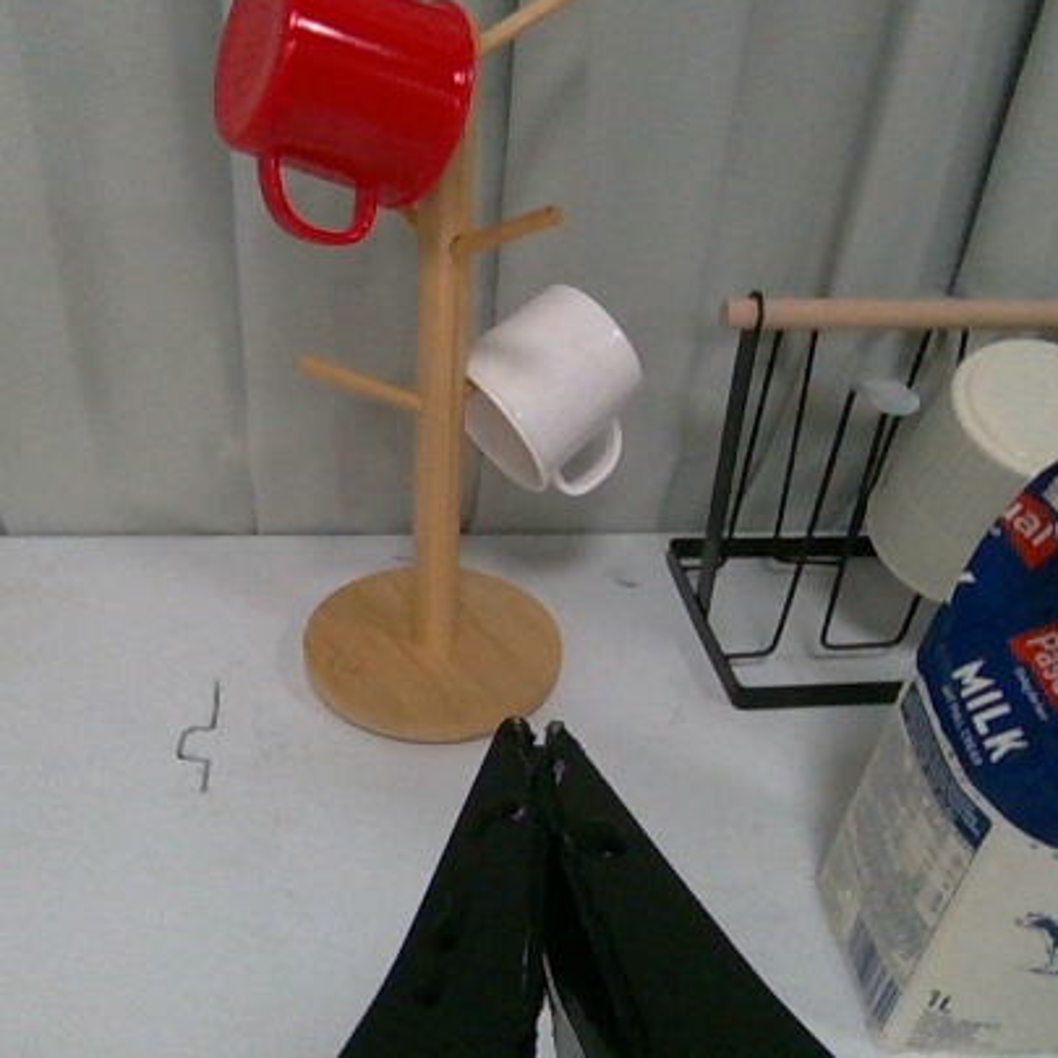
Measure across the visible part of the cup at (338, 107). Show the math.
Actual span ≈ 8.4 cm
Edges: (218, 70), (455, 144)
Span in the image = √((455 − 218)² + (144 − 70)²) = 248 px
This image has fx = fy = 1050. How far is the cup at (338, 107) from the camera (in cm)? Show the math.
Distance from the camera = focal length × actual span / span in the image = 1050 × 8.4 / 248 = 35.6 cm
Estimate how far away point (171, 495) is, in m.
0.582
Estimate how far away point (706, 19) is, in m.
0.436
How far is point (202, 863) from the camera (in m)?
0.408
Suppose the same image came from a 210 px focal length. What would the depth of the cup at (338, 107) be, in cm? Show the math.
Distance from the camera = focal length × actual span / span in the image = 210 × 8.4 / 248 = 7.1 cm
